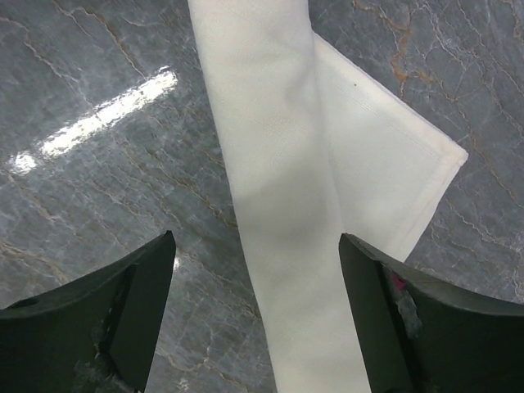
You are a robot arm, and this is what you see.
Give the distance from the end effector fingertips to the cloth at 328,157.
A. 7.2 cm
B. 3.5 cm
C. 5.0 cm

A

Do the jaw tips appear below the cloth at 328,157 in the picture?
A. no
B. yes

B

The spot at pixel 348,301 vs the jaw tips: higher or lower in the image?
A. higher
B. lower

B

